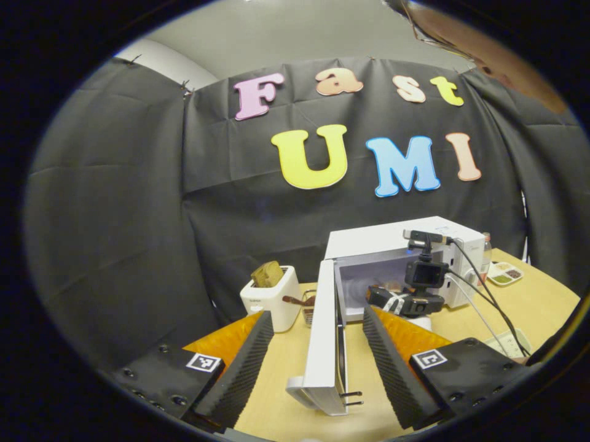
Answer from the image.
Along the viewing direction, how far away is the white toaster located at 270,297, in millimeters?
506 millimeters

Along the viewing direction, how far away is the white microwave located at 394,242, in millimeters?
464 millimeters

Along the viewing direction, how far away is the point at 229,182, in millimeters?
879 millimeters

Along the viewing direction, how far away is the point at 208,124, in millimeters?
897 millimeters

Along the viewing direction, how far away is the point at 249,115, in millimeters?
893 millimeters

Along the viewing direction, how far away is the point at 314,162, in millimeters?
858 millimeters

